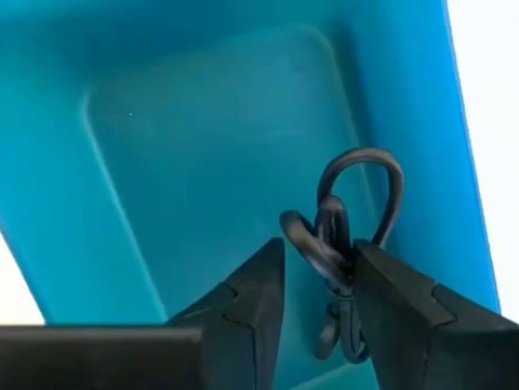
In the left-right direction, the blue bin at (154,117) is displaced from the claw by 0.065 m left.
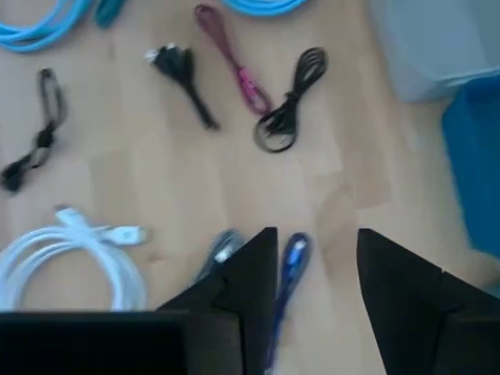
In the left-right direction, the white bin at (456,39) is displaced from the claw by 0.195 m right.
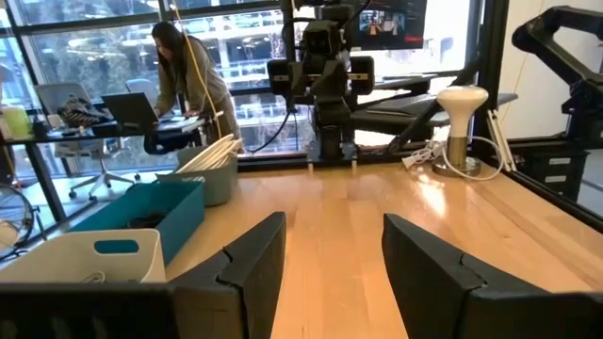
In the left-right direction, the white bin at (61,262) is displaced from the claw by 0.291 m left.
